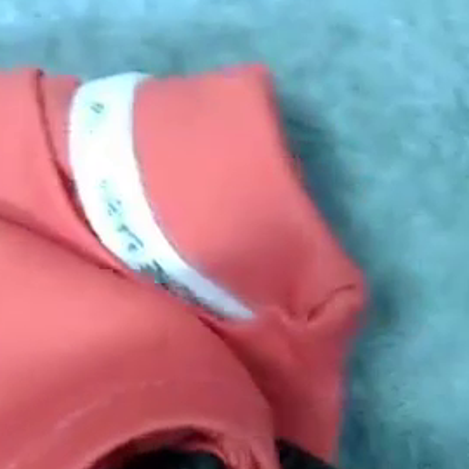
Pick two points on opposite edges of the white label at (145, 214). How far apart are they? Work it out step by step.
Actual span: about 3.3 cm
Edges: (88, 82), (180, 292)
Apparent span = sqrt((180 - 88)^2 + (292 - 82)^2) = 229 px
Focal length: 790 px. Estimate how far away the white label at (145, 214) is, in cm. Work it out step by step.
Distance = focal length * actual span / apparent span = 790 * 3.3 / 229 = 11.4 cm
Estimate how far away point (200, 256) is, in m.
0.12
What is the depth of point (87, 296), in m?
0.12
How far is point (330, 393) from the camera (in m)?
0.13
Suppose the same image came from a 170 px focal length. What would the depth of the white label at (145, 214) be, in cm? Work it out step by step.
Distance = focal length * actual span / apparent span = 170 * 3.3 / 229 = 2.4 cm
